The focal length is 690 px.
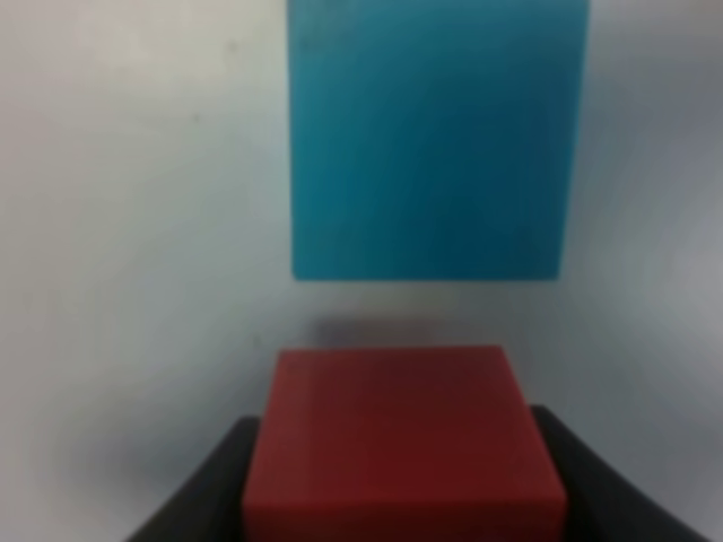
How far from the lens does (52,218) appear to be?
0.447 feet

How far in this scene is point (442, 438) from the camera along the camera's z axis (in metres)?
0.101

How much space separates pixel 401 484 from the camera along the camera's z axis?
9.3 centimetres

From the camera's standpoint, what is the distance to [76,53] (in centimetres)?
12.7

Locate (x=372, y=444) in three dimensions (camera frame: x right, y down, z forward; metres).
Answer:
(0.001, 0.025, 0.100)

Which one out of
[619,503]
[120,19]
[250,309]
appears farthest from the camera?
[250,309]

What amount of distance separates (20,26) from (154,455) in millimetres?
91

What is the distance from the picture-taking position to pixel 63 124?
0.429ft

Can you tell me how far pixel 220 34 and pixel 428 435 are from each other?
0.081 meters

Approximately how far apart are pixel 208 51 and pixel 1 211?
2.02 inches

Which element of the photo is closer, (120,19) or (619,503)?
(619,503)

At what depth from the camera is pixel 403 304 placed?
0.149 m

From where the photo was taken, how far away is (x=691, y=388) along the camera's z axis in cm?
16.1

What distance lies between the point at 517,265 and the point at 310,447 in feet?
0.139

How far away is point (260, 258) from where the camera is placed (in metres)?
0.142

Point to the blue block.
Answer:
(429, 136)

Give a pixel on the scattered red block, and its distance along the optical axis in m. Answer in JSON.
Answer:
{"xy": [404, 436], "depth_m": 0.102}

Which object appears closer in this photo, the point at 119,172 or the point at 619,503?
the point at 619,503

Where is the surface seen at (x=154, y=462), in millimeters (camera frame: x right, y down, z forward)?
(-47, 43, 155)
